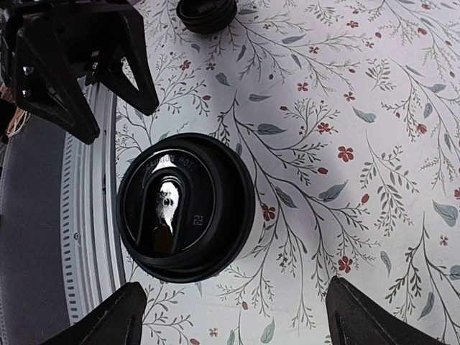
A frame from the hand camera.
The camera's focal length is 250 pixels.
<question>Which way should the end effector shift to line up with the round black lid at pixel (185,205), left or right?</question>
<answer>Left.</answer>
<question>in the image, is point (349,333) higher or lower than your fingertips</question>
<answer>Lower.</answer>
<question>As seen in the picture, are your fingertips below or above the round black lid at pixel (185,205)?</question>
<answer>Below.</answer>
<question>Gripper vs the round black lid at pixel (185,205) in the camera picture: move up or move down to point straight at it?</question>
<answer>Up.</answer>
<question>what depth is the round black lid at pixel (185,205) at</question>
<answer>Approximately 11.8cm.</answer>
